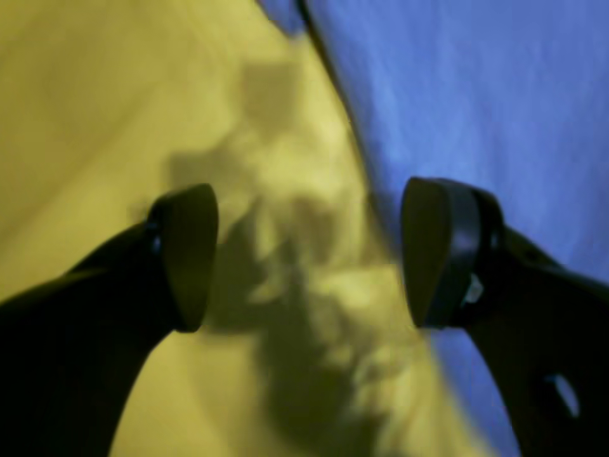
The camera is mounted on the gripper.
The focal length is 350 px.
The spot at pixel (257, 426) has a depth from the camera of 0.27 m.
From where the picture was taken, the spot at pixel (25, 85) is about 0.26 m away.
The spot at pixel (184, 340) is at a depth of 0.27 m.
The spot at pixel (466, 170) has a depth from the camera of 0.20 m.
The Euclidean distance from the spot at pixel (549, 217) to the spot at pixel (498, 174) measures 0.04 m.
